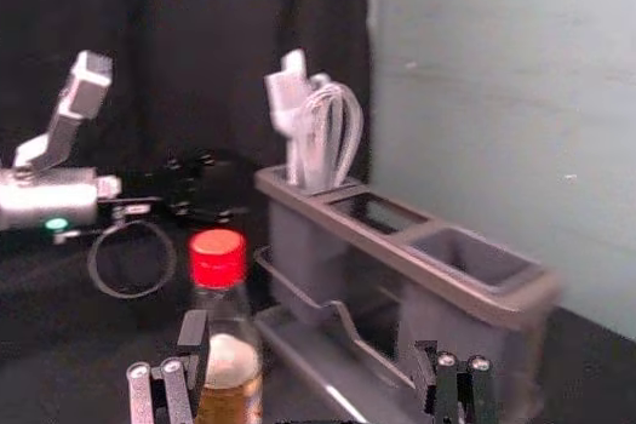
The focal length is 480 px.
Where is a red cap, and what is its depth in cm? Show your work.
Pixel: (217, 250)
Opposite edges: (217, 229), (217, 287)
Span in the image = 287 - 229 = 58 px
True span: about 3.3 cm
Depth = focal length * true span / span in the image = 480 * 3.3 / 58 = 27.3 cm
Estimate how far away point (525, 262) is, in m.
0.27
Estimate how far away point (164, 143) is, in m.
0.94
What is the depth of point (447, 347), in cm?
27.2
